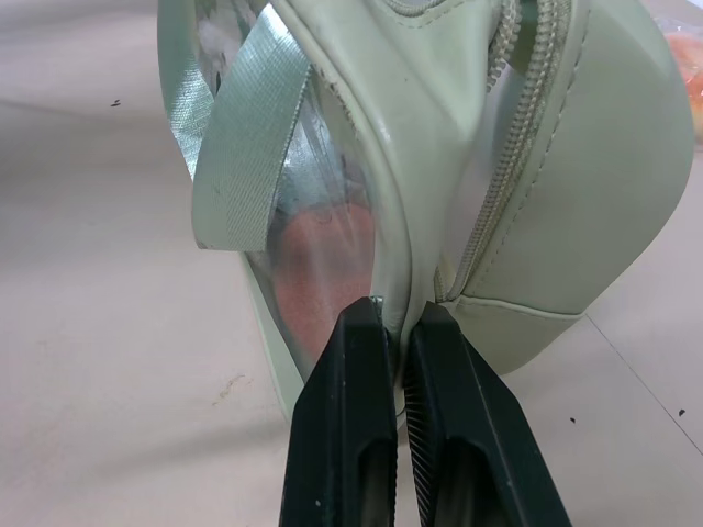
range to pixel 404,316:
3.1 in
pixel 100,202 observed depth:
9.3 in
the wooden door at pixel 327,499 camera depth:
Wooden door not visible
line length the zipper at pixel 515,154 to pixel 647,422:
6.6 in
